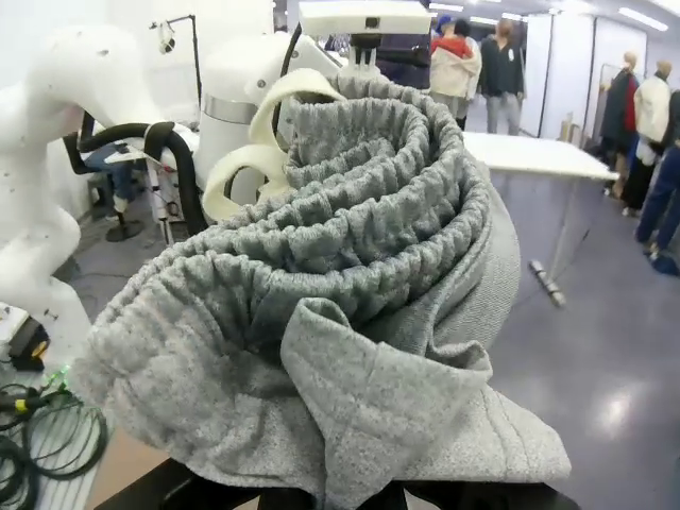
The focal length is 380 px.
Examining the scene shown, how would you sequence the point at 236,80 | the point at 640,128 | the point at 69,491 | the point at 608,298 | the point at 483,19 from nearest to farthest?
the point at 236,80, the point at 69,491, the point at 608,298, the point at 640,128, the point at 483,19

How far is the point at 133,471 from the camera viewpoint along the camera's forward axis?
459 millimetres

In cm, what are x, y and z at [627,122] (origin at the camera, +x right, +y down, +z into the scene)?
(282.0, -140.6, 284.8)

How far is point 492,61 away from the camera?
349.5cm

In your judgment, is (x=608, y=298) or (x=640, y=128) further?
(x=640, y=128)

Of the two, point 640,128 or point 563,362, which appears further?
point 640,128

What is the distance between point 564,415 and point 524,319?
66.9 centimetres

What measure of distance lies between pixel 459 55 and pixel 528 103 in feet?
8.444

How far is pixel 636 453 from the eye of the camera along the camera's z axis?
1.176 m

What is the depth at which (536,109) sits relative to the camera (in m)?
5.029

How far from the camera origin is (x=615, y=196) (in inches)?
131.63

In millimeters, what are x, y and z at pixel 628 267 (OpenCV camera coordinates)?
(2192, 9, 2358)

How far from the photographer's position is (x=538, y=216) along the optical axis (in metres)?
3.079

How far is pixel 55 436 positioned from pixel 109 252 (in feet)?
8.150

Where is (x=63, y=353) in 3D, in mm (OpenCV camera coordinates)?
(-609, 192, 682)

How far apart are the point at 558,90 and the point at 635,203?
235.3 cm

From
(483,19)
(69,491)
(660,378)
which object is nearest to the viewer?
(69,491)

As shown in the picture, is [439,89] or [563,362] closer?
[563,362]

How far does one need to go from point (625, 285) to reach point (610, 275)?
5.41 inches

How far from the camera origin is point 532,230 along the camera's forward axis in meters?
2.855

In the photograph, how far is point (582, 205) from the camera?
3261 millimetres

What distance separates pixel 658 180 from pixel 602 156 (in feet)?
3.925

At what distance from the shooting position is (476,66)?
3460 millimetres
